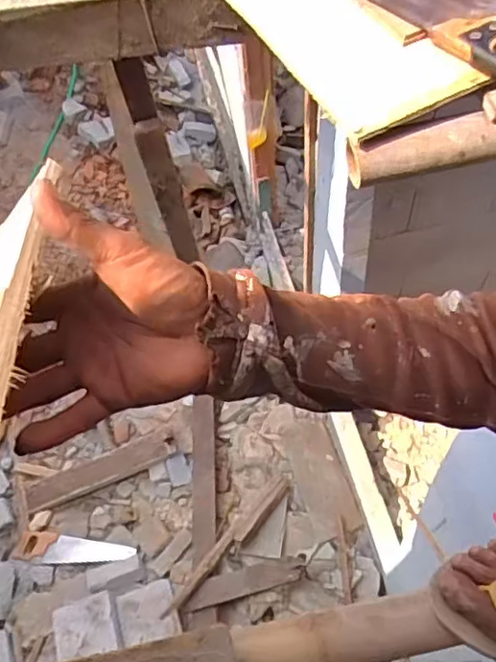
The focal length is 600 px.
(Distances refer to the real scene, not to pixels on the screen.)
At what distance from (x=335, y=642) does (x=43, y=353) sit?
0.396m

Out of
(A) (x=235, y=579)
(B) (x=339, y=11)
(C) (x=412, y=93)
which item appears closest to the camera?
(B) (x=339, y=11)

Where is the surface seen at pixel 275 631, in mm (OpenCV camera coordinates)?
(27, 283, 571)

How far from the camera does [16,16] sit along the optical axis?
3.120 ft

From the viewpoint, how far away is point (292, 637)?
1.854 feet

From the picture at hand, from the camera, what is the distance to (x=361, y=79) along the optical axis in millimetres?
904

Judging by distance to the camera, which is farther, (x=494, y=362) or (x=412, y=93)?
(x=412, y=93)

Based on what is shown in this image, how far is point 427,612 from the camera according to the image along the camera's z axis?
21.85 inches

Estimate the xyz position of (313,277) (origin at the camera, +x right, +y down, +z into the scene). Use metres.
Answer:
(0.212, -0.173, 1.910)

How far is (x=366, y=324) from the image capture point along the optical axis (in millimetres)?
355

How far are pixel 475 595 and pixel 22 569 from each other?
220.7 cm

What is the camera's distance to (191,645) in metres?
0.550

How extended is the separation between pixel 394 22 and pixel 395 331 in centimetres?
53.0

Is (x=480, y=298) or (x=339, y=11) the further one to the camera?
(x=339, y=11)

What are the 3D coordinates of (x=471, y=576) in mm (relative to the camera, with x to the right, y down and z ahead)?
(209, 229, 552)

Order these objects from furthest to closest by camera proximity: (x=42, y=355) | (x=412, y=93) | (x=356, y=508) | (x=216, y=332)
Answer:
(x=356, y=508) > (x=412, y=93) > (x=42, y=355) > (x=216, y=332)

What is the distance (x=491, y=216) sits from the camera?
192.8 cm

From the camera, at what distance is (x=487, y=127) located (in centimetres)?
65.3

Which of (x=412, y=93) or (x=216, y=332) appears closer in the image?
(x=216, y=332)

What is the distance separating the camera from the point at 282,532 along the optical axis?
231.7 cm

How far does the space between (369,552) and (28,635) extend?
1279 mm

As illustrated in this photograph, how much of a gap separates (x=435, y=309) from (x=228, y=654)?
1.239 ft

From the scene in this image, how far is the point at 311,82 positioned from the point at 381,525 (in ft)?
5.906
